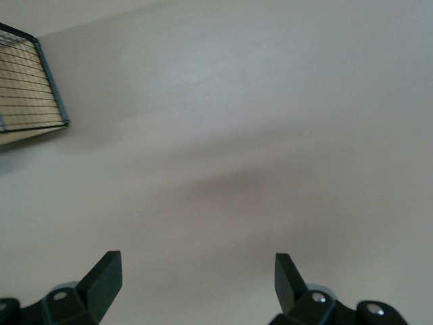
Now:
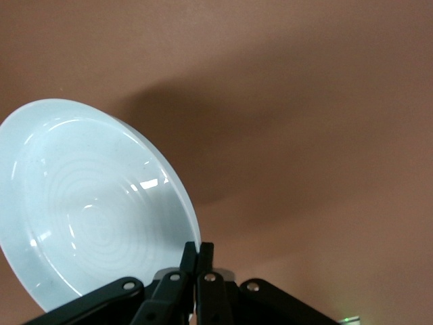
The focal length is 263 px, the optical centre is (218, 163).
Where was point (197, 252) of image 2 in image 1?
on the gripper
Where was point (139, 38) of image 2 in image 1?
[226, 60]
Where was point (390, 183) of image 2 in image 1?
[406, 191]
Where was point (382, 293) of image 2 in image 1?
[403, 303]
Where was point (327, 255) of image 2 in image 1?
[353, 256]
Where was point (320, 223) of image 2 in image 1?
[348, 223]
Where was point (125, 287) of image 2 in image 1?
on the gripper
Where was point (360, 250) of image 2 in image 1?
[382, 254]
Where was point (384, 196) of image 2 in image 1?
[402, 202]
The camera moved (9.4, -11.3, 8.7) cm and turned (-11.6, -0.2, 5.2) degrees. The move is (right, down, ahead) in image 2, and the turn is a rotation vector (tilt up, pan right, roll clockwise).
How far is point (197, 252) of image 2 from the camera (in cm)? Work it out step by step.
Match in image 1: it moves with the camera, so can't triangulate
Depth ≈ 14.6 cm
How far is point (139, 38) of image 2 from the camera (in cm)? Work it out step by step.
Match in image 1: (226, 60)
Lens distortion: small
With the camera's turn undone = (226, 60) rotated by (11.6, 0.2, -5.2) degrees = (215, -8)
Parallax in x = 215 - 139 = 76 px
Pixels from centre = 215 - 218 = -3 px
Depth = (focal length * move right - pixels from centre * move ahead) / parallax = (263 * 9.4 - (-3) * 8.7) / 76 = (2472.2 - (-26.1)) / 76 = 2498.3 / 76 = 32.9 cm
